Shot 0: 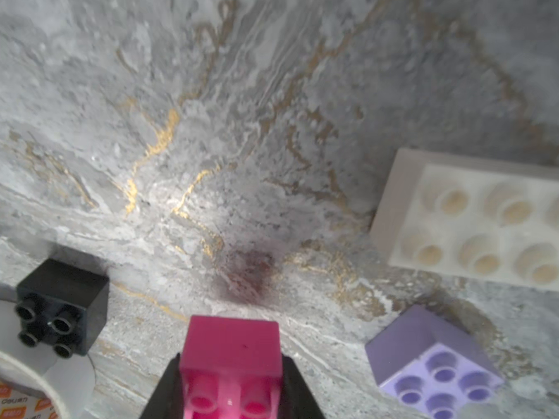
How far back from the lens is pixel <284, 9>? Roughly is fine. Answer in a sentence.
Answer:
Seen from the camera, pixel <284, 9> lies at a depth of 8 centimeters.
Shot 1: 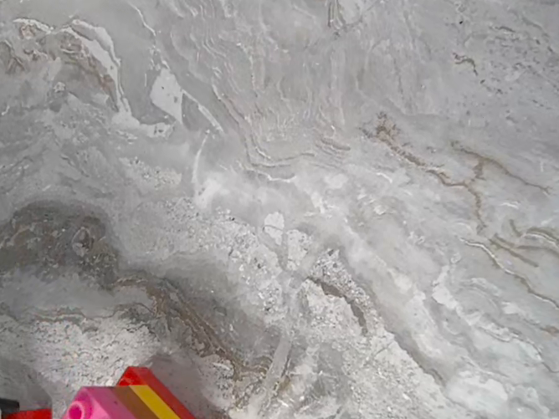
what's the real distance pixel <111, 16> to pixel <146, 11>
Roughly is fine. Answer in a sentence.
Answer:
A string stretched from pixel <111, 16> to pixel <146, 11> would measure 3 centimeters.
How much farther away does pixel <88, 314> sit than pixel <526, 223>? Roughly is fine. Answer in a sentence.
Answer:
Measured from the camera, pixel <88, 314> sits behind pixel <526, 223> by 5 centimeters.
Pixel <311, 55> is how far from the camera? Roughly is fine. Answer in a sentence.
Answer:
Relative to the camera, pixel <311, 55> sits at a depth of 33 centimeters.
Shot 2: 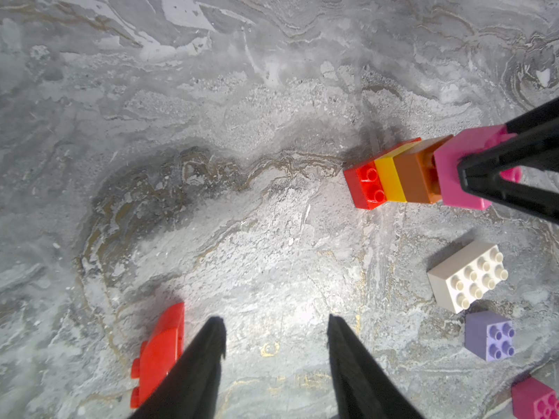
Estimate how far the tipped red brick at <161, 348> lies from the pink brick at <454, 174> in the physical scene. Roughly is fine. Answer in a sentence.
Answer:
Measured point to point, the pink brick at <454, 174> and the tipped red brick at <161, 348> are 18 centimeters apart.
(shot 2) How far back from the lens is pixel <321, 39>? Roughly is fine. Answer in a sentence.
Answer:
The distance between the camera and pixel <321, 39> comes out to 18 centimeters.
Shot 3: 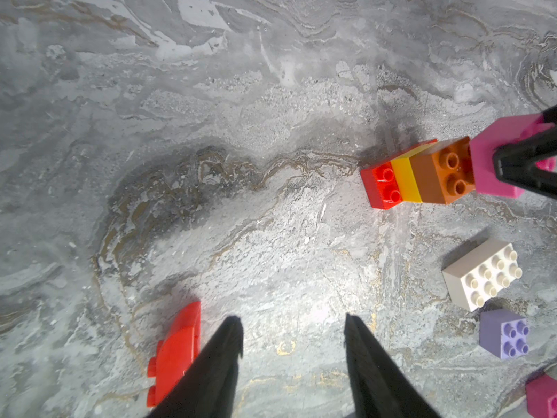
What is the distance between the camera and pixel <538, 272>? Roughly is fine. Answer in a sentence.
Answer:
Looking through the camera, pixel <538, 272> is about 23 centimeters away.
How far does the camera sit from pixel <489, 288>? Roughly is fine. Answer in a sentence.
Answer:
In this image, the depth of pixel <489, 288> is roughly 19 centimeters.
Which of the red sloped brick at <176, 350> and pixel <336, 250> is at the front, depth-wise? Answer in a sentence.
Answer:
Between the red sloped brick at <176, 350> and pixel <336, 250>, the one closer to the camera is the red sloped brick at <176, 350>.
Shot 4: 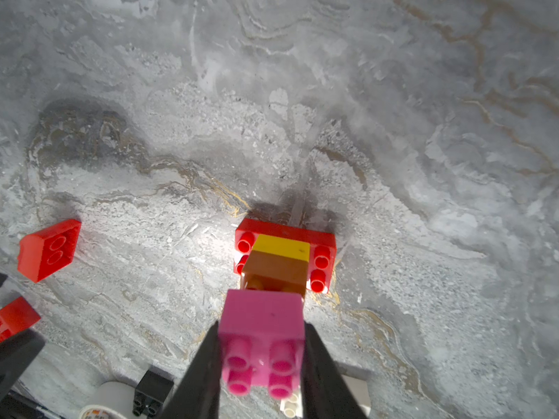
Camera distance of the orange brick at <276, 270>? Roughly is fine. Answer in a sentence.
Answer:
The estimated depth of the orange brick at <276, 270> from the camera is 12 centimeters.
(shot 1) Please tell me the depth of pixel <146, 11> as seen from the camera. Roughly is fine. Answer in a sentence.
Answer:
From the lens, pixel <146, 11> is about 37 centimeters away.
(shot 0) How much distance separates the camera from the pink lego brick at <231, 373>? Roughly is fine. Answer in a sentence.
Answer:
The photo places the pink lego brick at <231, 373> at a depth of 8 centimeters.
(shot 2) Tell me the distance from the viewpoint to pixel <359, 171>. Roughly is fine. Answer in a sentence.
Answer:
The camera is separated from pixel <359, 171> by 17 centimeters.
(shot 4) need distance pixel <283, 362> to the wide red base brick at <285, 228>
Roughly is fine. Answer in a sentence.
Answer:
The distance from pixel <283, 362> to the wide red base brick at <285, 228> is 8 centimeters.
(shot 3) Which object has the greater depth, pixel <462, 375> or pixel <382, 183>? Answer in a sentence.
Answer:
Ranking pixel <462, 375> and pixel <382, 183> by depth, the farther comes out as pixel <462, 375>.
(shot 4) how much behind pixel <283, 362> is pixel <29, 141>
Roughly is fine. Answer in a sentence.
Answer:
Along the optical axis, pixel <29, 141> is offset behind pixel <283, 362> by 8 centimeters.
